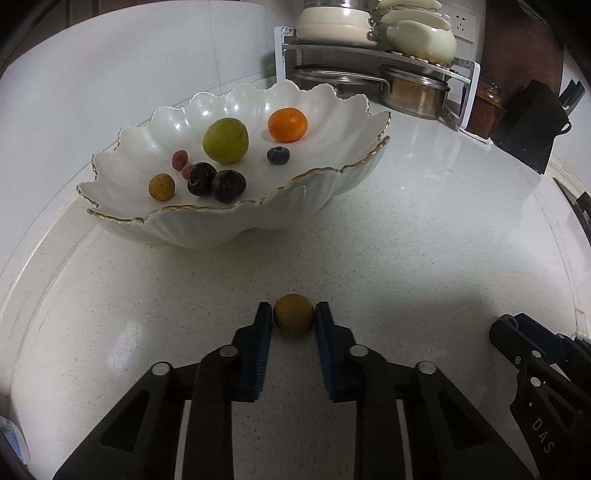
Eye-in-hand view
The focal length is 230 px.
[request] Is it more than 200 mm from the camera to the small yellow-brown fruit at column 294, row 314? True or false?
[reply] false
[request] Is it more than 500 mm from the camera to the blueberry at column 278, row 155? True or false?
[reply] false
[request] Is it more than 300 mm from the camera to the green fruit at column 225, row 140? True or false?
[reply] false
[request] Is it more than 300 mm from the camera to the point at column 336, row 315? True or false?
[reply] false
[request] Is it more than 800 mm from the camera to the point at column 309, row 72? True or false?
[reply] false
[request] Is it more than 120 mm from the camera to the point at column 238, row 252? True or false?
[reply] true
